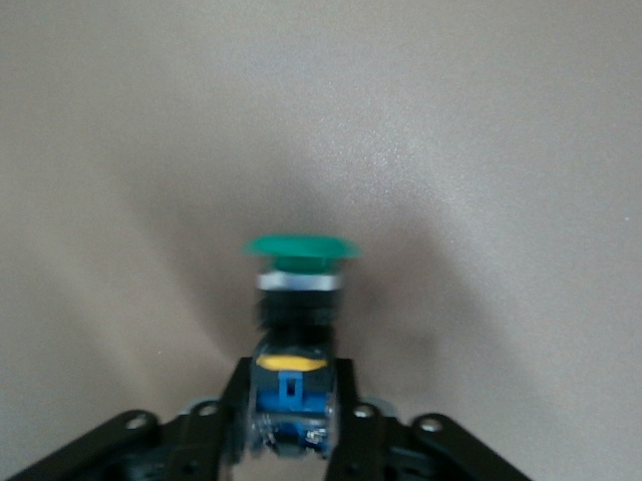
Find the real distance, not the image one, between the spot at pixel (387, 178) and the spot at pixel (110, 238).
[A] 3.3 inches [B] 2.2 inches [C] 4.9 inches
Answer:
C
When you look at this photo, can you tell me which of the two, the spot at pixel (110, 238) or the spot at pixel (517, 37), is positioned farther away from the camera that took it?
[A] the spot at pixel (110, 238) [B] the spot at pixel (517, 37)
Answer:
A
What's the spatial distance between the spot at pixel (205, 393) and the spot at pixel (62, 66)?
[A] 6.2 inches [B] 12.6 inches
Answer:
A
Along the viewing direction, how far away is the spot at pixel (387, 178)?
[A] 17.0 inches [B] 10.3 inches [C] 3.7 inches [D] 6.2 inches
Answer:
D
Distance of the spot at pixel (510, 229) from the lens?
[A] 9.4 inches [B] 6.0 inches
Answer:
B
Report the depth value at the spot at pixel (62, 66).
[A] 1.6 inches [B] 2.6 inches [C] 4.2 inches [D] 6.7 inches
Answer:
D
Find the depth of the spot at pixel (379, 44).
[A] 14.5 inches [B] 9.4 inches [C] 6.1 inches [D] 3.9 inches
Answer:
C
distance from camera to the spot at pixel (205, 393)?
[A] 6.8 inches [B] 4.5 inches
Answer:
A
